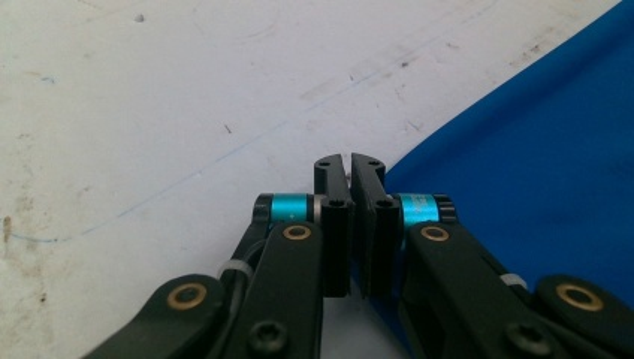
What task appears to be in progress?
Handling a blue cloth
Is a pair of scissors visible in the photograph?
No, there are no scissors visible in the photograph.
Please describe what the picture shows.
A black two-fingered gripper with turquoise fittings is positioned over a marked white surface, beside the edge of a blue cloth.
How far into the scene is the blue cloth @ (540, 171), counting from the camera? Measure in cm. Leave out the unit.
12.1
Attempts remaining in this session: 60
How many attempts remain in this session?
There are 60 attempts remaining in this session.
